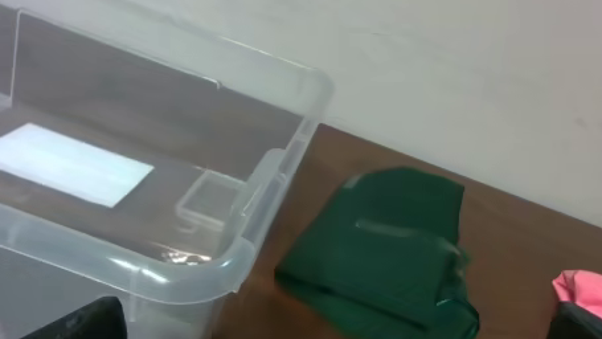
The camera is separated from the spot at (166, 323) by one hundred eighty-nine millimetres.
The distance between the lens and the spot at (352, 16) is five hundred sixty millimetres.
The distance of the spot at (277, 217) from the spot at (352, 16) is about three hundred millimetres.
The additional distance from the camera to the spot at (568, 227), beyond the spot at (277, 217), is one hundred fifty-nine millimetres.
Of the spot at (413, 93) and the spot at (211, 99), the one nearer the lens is the spot at (211, 99).
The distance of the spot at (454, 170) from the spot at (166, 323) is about five hundred twenty-four millimetres.
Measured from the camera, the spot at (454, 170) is six hundred twenty-two millimetres away.
